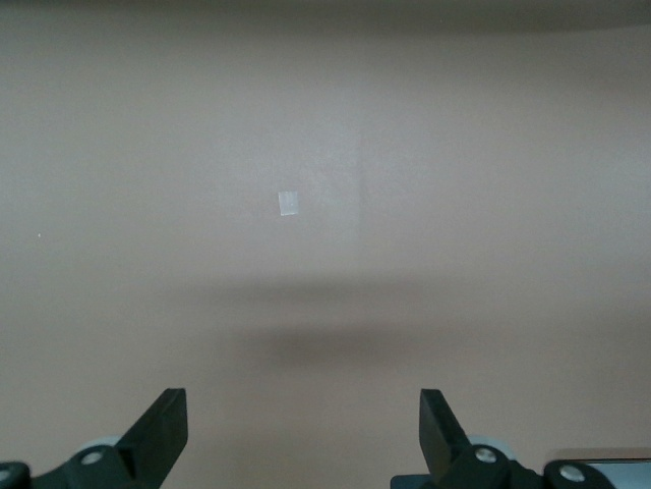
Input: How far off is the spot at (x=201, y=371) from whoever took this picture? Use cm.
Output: It's roughly 52.8 centimetres from the lens.
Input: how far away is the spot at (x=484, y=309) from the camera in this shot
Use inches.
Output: Close to 20.8 inches.
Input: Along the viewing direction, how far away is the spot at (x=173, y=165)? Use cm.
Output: About 50.5 centimetres.
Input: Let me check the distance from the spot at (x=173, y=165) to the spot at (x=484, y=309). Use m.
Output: My estimate is 0.451 metres.
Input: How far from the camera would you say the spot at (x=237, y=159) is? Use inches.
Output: Maybe 19.9 inches.
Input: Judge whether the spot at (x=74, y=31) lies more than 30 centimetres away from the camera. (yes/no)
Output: yes
